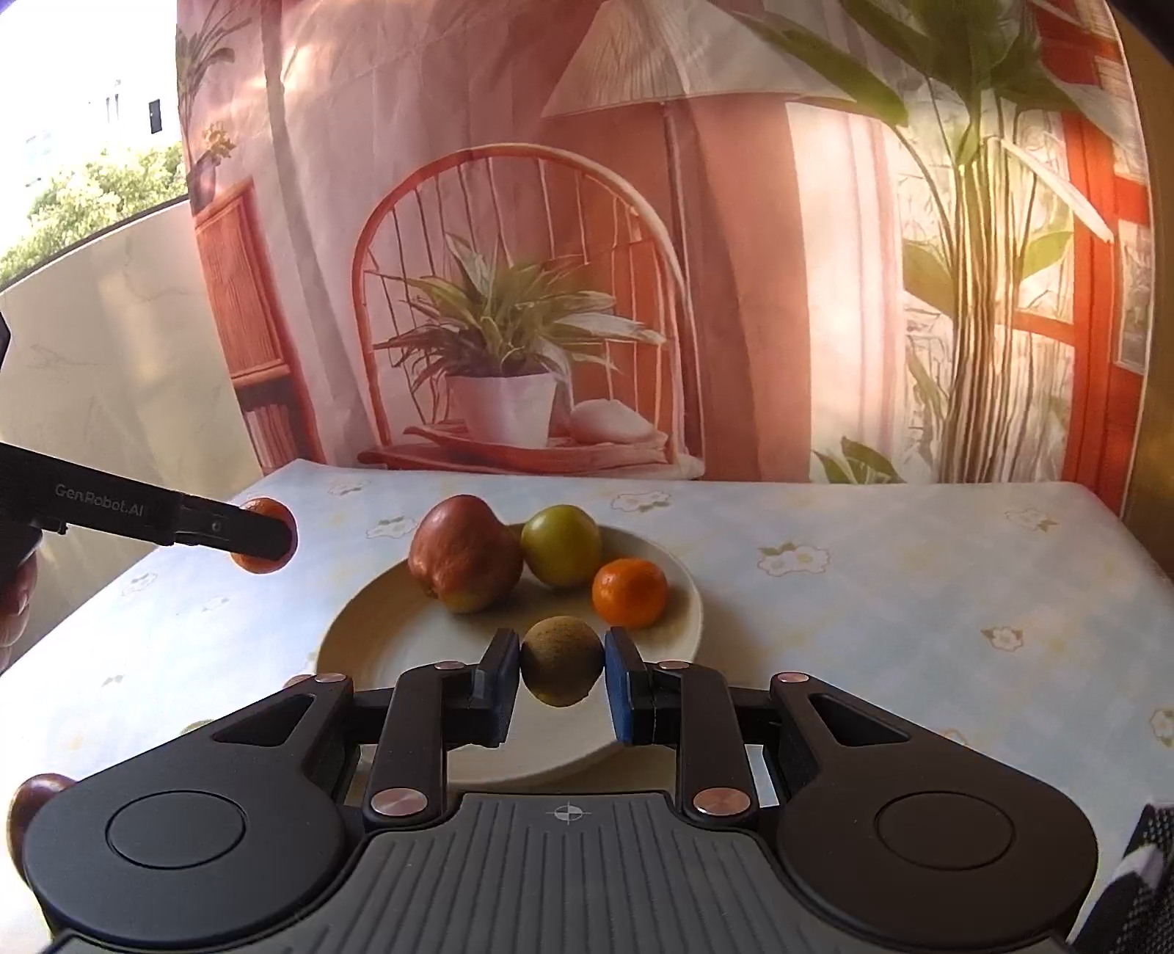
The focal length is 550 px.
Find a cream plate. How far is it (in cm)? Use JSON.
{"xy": [389, 630], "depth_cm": 29.8}
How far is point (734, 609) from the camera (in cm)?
28.4
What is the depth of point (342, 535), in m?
0.443
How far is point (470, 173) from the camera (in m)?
0.473
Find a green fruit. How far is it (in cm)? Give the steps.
Position in the image: (560, 538)
Edge pixels: (552, 506), (572, 586)
Span in pixels = √((572 − 552)² + (586 − 506)²) = 82 px
True span ≈ 4.6 cm
Distance = focal length × true span ÷ span in pixels = 550 × 4.6 ÷ 82 = 30.9 cm
